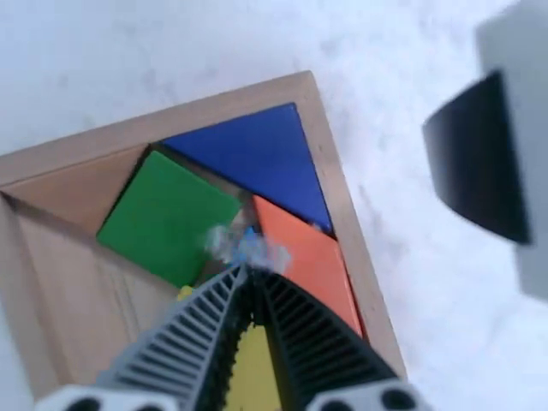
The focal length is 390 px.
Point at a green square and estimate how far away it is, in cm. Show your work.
Pixel: (160, 220)
Endpoints: (142, 265), (195, 176)
Apparent size = √((195 − 142)² + (265 − 176)²) = 104 px
Actual size ≈ 3.2 cm
Depth = focal length × actual size ÷ apparent size = 390 × 3.2 ÷ 104 = 12.0 cm
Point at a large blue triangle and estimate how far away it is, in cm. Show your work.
Pixel: (258, 150)
Endpoints: (245, 188), (290, 104)
Apparent size = √((290 − 245)² + (188 − 104)²) = 95 px
Actual size ≈ 3.1 cm
Depth = focal length × actual size ÷ apparent size = 390 × 3.1 ÷ 95 = 12.7 cm
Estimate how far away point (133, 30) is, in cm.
12.6
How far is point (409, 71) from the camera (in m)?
0.13
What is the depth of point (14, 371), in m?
0.12
